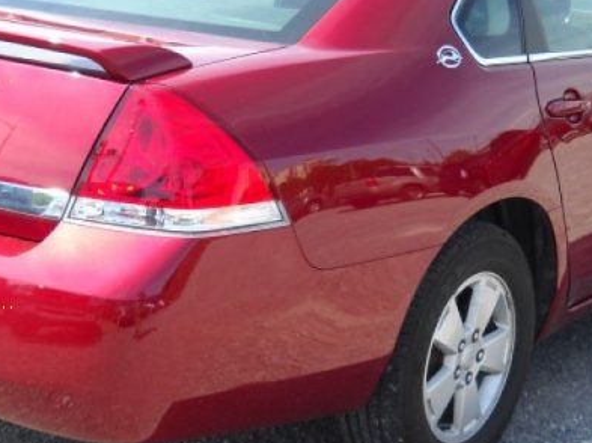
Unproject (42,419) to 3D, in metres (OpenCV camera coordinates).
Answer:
(-0.56, 0.44, 3.17)

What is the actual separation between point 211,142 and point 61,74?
0.38 meters

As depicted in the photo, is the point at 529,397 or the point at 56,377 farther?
the point at 529,397

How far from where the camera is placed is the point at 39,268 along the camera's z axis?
310cm

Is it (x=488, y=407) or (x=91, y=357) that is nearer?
(x=91, y=357)

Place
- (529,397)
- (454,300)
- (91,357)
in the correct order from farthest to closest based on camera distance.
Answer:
1. (529,397)
2. (454,300)
3. (91,357)

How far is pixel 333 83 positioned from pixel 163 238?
643 millimetres

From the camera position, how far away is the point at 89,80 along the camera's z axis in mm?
3174

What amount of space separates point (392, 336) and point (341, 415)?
0.97ft

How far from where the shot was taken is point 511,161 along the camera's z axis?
3.84 meters

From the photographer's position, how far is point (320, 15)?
3667 mm

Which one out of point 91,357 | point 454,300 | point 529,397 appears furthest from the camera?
point 529,397

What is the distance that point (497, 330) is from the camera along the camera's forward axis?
3.97 meters

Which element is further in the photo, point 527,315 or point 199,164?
point 527,315

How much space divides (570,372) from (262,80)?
6.45 feet

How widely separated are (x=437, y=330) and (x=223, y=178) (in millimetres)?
876

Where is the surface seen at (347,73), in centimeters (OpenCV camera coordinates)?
(12, -36, 348)

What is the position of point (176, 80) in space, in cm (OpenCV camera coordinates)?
(-26, -31, 317)

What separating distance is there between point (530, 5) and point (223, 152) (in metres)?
1.40

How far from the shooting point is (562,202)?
411 centimetres

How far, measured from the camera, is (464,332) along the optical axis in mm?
3820

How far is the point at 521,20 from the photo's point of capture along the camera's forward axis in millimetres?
4089

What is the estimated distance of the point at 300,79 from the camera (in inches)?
133
